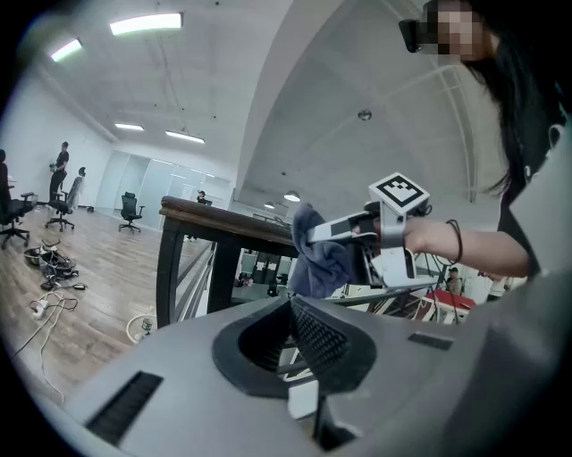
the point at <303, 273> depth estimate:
209 mm
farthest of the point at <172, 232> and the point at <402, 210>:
the point at <172, 232>
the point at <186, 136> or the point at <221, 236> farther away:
the point at <186, 136>
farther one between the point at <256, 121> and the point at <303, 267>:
the point at <256, 121>
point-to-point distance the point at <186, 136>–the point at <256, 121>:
3428 mm
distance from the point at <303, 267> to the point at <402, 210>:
167 mm
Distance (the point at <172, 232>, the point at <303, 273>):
321 mm
